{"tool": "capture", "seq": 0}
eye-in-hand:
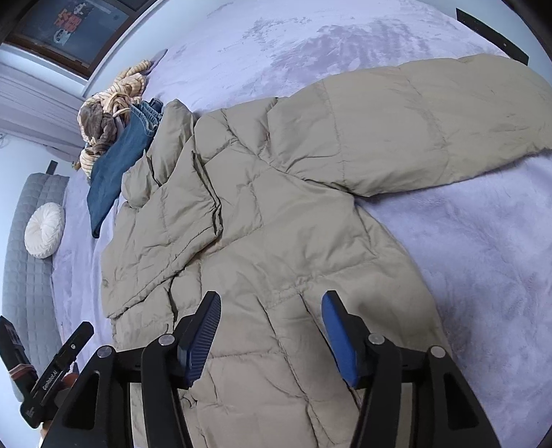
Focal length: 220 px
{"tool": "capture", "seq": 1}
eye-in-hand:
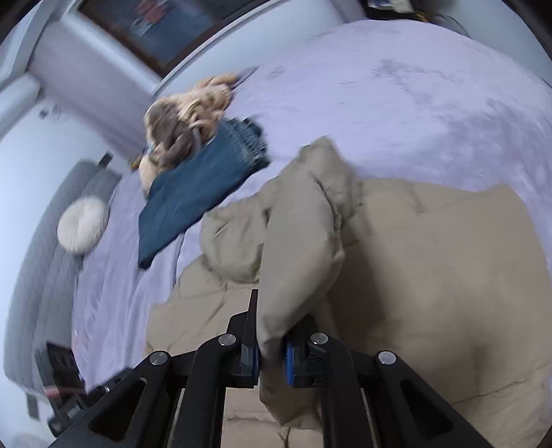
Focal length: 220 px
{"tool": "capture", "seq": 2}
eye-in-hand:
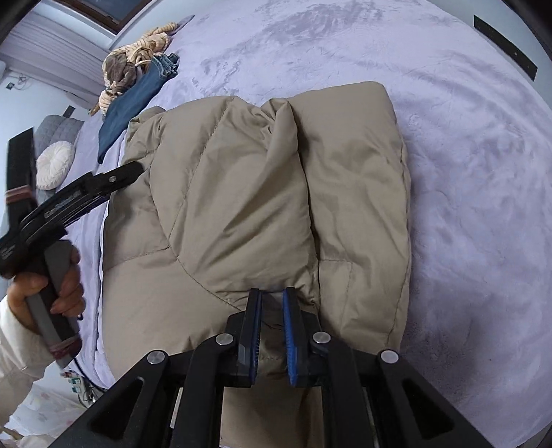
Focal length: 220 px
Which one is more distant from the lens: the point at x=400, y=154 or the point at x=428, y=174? That would be the point at x=428, y=174.
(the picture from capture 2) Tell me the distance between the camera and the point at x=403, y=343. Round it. About 13 cm from the camera.
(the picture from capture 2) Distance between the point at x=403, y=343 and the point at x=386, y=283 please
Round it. Just about 7 cm.
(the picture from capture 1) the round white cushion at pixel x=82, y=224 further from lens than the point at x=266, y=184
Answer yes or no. Yes
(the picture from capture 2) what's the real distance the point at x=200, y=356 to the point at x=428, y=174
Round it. About 20 cm.
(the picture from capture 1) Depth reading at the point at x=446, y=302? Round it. 13 cm, roughly.
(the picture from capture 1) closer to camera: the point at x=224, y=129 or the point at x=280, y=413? The point at x=280, y=413, I think.
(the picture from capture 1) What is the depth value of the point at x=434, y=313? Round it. I'd estimate 13 cm.
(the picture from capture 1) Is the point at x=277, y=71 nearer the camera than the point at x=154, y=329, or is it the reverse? Should be the point at x=154, y=329.
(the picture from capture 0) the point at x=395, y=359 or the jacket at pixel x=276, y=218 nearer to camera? The point at x=395, y=359 is closer.
